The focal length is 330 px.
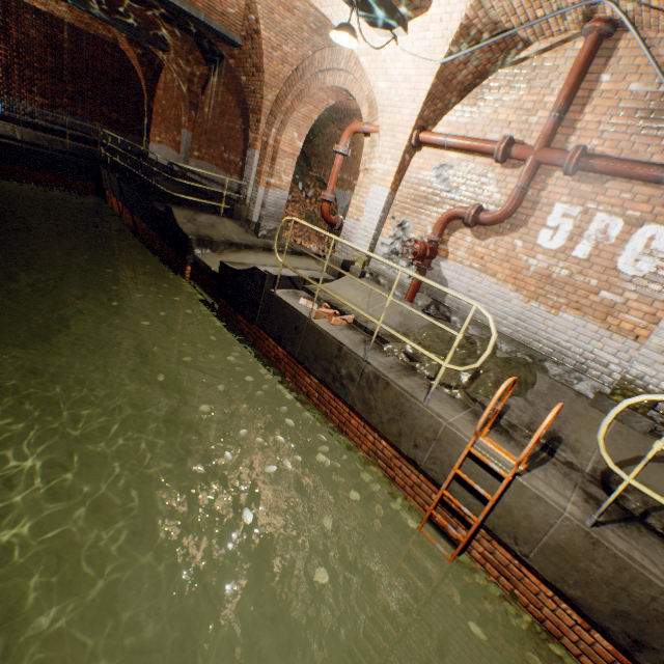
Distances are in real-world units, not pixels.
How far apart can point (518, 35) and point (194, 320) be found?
6940 mm

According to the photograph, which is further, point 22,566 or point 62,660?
point 22,566

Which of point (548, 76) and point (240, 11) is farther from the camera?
point (240, 11)

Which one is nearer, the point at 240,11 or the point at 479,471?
the point at 479,471

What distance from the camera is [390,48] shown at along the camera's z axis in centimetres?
538

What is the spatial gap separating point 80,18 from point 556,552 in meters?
19.6

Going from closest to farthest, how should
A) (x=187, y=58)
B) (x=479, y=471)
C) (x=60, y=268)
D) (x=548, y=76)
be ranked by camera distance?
(x=479, y=471) → (x=548, y=76) → (x=187, y=58) → (x=60, y=268)

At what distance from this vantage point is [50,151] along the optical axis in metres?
12.4

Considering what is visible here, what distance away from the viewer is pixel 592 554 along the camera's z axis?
282cm

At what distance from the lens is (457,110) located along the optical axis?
18.5 feet

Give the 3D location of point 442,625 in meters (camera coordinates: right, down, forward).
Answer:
(1.31, 3.48, 3.94)

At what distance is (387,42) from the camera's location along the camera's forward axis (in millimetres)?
5129

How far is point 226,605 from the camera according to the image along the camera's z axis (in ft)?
18.4

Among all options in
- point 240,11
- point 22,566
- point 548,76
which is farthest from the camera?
point 240,11

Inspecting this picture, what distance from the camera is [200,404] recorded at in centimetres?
825

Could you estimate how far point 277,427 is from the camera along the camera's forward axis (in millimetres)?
6031

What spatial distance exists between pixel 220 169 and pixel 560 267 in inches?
419

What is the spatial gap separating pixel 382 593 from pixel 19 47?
19668mm

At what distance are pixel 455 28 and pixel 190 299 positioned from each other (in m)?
7.61

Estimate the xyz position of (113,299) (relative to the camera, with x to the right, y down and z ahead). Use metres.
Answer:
(-8.34, -1.25, 12.67)

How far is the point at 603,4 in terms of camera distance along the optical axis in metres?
3.91

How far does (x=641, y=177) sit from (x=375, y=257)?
3.35m

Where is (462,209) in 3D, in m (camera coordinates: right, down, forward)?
(2.16, -2.04, 5.51)
